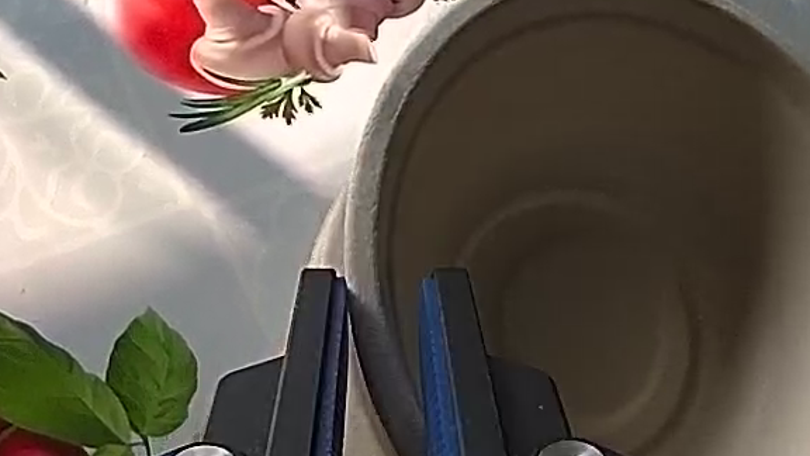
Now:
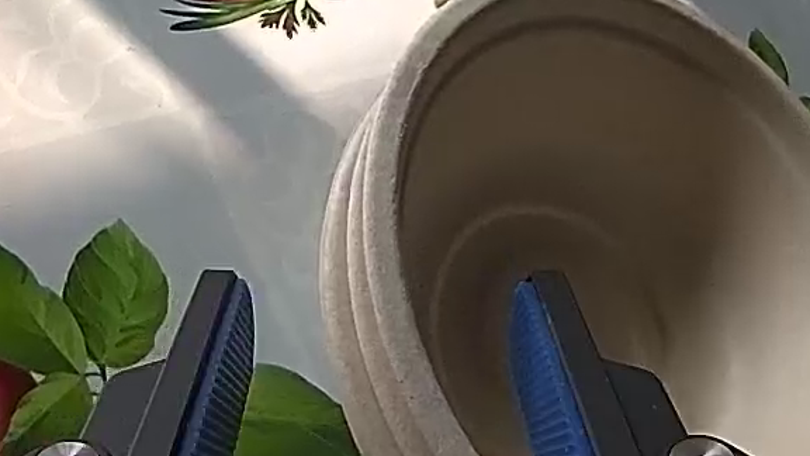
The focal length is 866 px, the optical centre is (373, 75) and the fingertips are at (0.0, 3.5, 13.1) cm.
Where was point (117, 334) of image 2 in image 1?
[155, 408]
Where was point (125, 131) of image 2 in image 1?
[148, 229]
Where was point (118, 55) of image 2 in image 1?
[136, 162]
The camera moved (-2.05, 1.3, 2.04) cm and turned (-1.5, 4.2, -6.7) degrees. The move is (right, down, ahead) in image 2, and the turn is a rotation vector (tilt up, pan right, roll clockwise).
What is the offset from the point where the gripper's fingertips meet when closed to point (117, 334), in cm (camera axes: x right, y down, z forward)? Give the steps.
Match in image 1: (155, 408)
Lens distortion: too large to triangulate
Depth by eye ≈ 15.8 cm
Right of the camera ≈ -5.0 cm
Down from the camera ≈ 5.0 cm
Offset = (right, down, depth) - fingertips = (-5.0, 5.0, 15.8) - (0.0, 3.5, 13.1) = (-5.0, 1.5, 2.7) cm
If I closed now, would that point be between the fingertips? no
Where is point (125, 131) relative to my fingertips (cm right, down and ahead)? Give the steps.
Match in image 1: (148, 229)
Lens distortion: small
Without the rotation = (148, 229) rotated by (1.5, -4.2, 6.7) degrees = (64, 177)
Disparity in x = 64 - 125 = -61 px
Pixels from centre = 64 - 373 = -309 px
Depth = (focal length × move right - pixels from centre × move ahead) / disparity = (866 × (-2.05) - (-309) × 2.04) / (-61) = (-1775.3 - (-630.36)) / (-61) = -1144.94 / (-61) = 18.8 cm
Right of the camera ≈ -5.6 cm
Down from the camera ≈ 1.3 cm
Offset = (right, down, depth) - fingertips = (-5.6, 1.3, 18.8) - (0.0, 3.5, 13.1) = (-5.6, -2.2, 5.7) cm
If I closed now, would that point be between the fingertips? no
